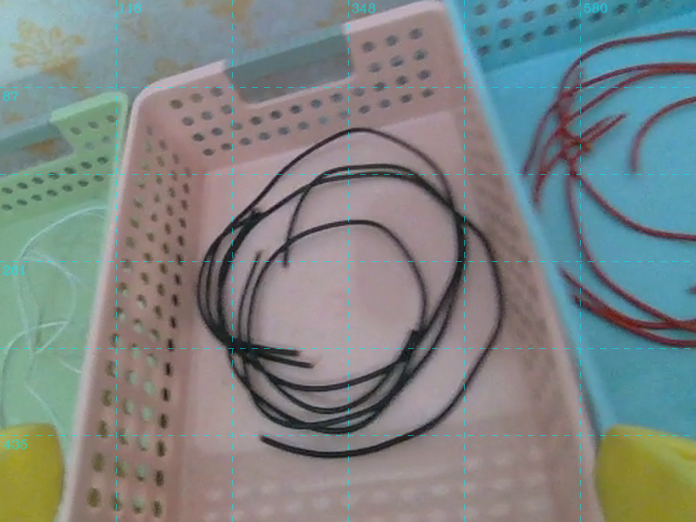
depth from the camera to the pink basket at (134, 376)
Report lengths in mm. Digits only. 286
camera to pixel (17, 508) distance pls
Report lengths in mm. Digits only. 81
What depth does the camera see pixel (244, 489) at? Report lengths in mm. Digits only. 292
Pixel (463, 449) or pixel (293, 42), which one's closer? pixel (463, 449)
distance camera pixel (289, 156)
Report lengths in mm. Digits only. 399
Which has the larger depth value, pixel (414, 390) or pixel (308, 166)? pixel (308, 166)
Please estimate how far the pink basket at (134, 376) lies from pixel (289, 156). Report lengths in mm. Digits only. 191
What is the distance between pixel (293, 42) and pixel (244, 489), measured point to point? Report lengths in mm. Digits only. 261
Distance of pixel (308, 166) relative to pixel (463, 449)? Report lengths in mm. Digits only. 215
